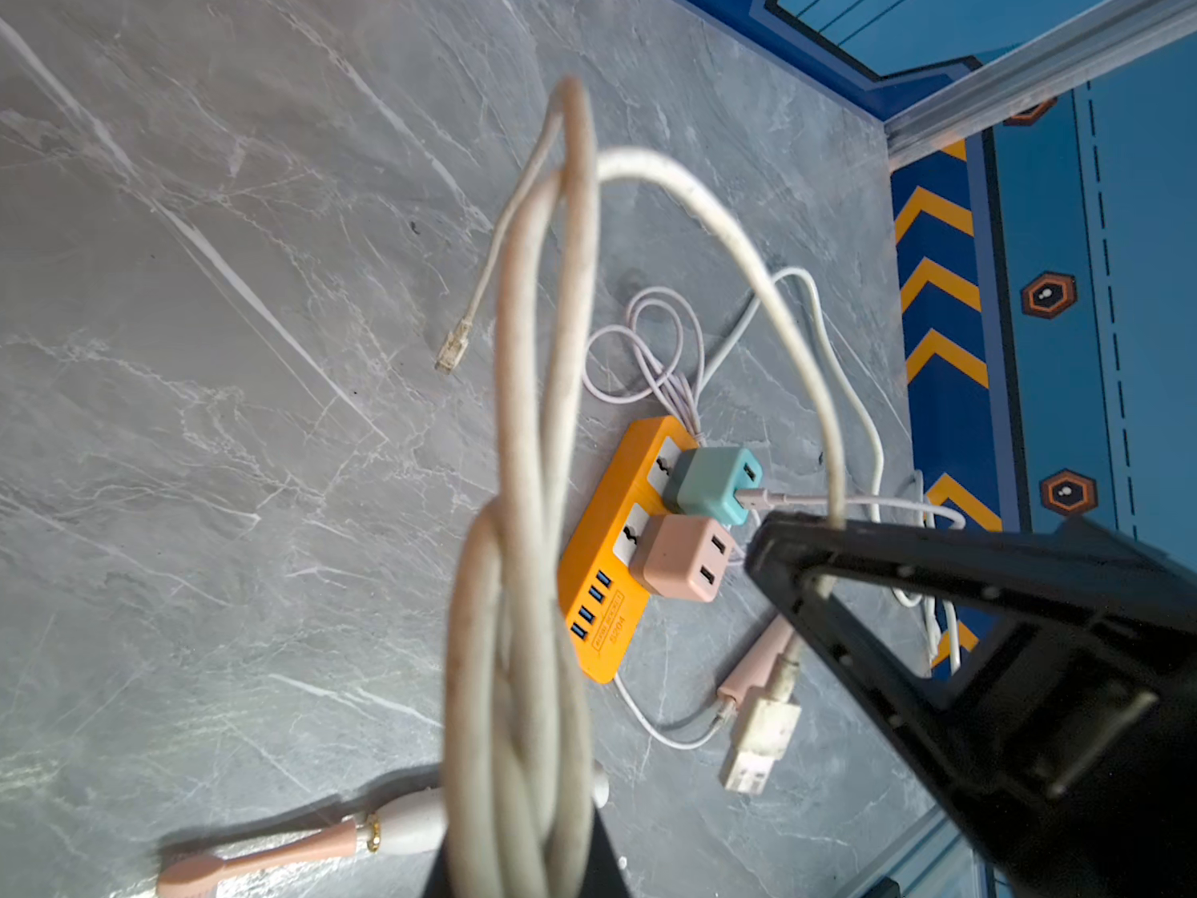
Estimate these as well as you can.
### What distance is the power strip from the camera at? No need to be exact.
~31 centimeters

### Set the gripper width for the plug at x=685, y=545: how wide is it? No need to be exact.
~5 centimeters

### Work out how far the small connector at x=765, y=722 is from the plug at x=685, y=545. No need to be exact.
~15 centimeters

